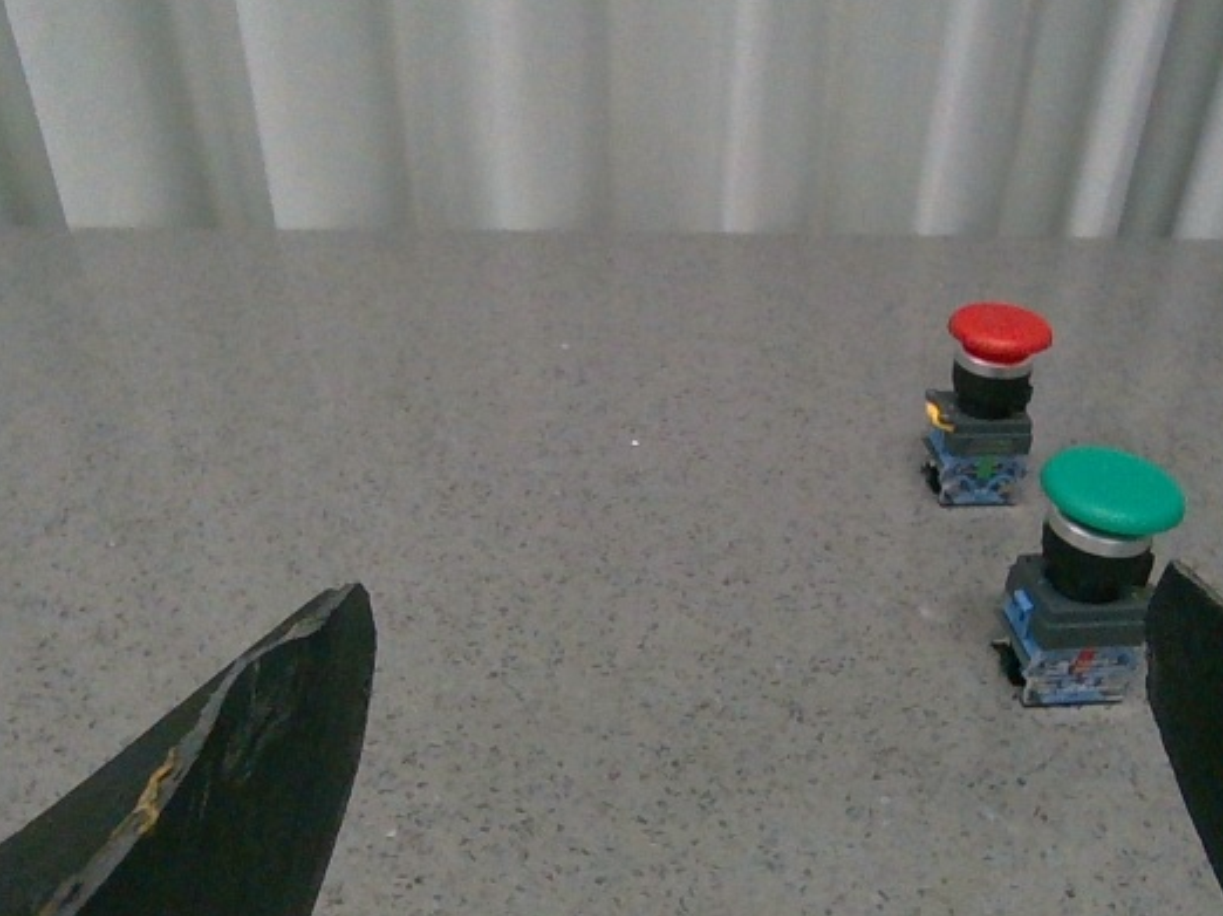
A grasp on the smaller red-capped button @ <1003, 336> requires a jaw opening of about 1.4 inches.
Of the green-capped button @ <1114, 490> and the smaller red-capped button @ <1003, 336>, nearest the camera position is the green-capped button.
